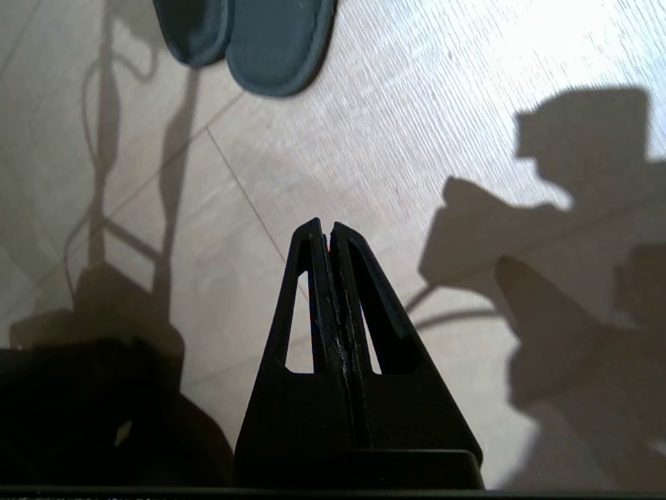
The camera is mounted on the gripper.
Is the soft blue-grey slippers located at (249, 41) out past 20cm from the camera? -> Yes.
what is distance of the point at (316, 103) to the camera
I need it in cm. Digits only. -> 31.7
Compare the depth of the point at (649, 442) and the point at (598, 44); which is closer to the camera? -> point at (598, 44)
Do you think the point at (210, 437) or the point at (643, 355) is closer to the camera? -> point at (643, 355)
